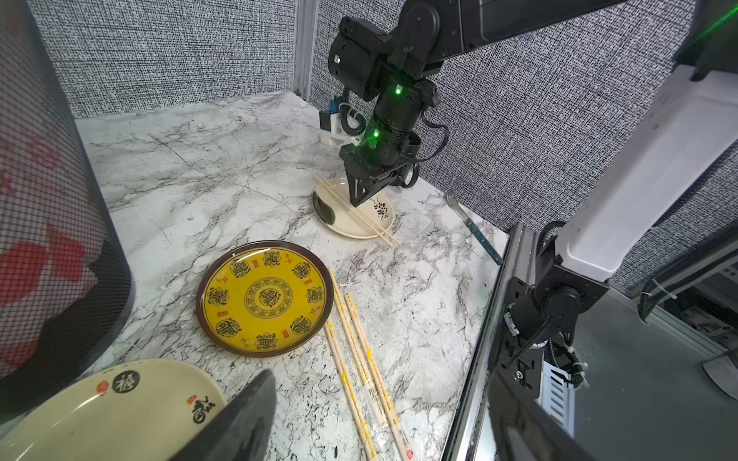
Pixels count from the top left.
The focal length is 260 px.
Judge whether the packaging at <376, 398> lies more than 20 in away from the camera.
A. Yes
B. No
B.
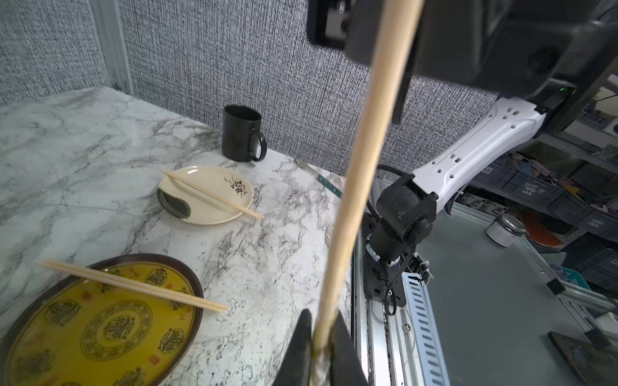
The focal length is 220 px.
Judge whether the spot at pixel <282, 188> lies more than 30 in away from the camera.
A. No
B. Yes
A.
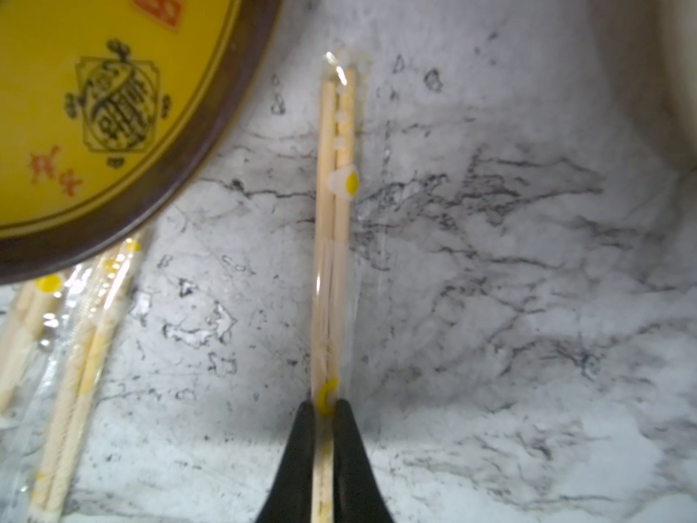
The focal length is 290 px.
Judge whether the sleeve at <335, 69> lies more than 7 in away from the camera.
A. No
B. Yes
A.
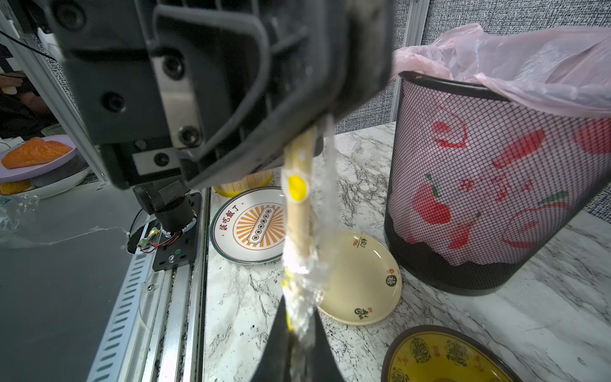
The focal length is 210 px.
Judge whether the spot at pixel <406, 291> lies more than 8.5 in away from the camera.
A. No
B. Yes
B.
